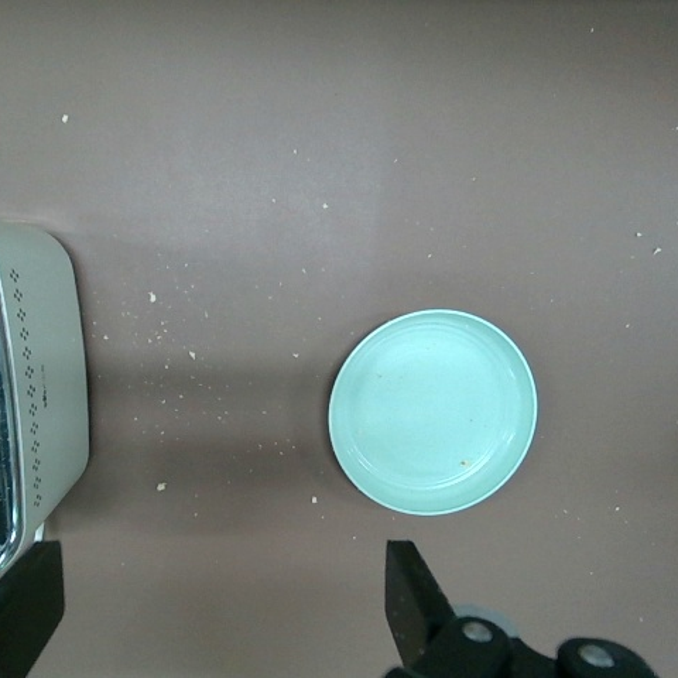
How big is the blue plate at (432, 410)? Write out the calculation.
True size ~ 20.0 cm
Edges: (329, 412), (536, 412)
Apparent size = 536 - 329 = 207 px
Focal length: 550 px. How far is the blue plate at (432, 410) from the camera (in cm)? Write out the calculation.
Distance from the camera = focal length * true size / apparent size = 550 * 20.0 / 207 = 53.1 cm
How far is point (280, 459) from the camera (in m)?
0.537
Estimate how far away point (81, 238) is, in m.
0.503
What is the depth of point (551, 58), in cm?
49.7
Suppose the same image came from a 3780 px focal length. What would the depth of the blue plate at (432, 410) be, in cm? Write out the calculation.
Distance from the camera = focal length * true size / apparent size = 3780 * 20.0 / 207 = 365.2 cm
